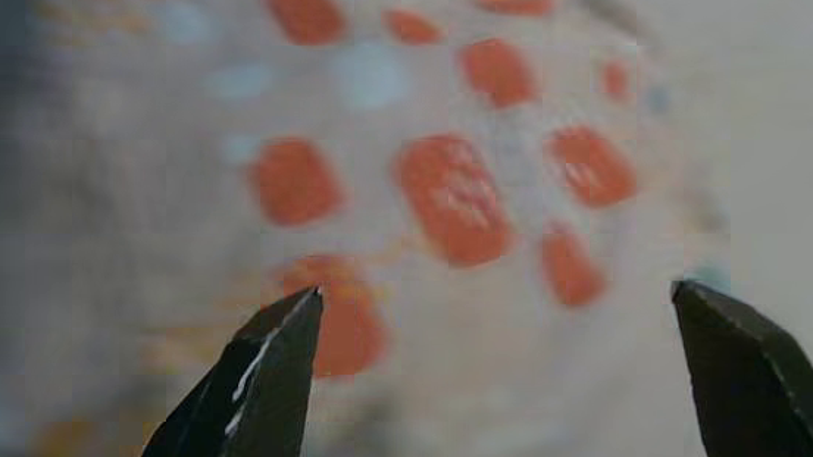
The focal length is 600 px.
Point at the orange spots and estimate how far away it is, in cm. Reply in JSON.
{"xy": [449, 194], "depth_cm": 19.1}
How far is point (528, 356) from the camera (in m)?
0.180
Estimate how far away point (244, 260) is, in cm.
16.6
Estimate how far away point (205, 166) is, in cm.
17.9
